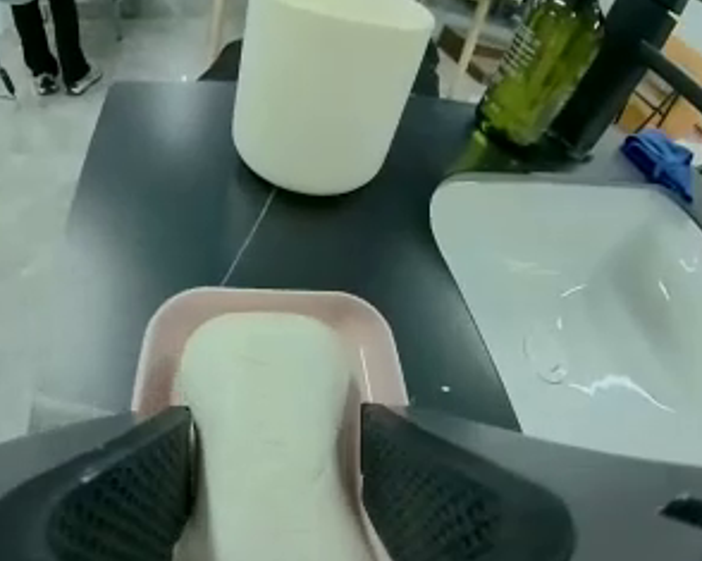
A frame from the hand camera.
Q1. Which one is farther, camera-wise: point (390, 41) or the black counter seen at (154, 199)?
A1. the black counter seen at (154, 199)

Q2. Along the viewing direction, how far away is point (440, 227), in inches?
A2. ~8.2 in

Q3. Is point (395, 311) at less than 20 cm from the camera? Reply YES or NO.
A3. YES

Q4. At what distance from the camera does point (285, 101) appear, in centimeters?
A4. ~14.5 cm

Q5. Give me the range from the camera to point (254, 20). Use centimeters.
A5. ~12.4 cm

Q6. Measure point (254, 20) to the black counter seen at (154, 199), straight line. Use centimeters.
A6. ~10.1 cm

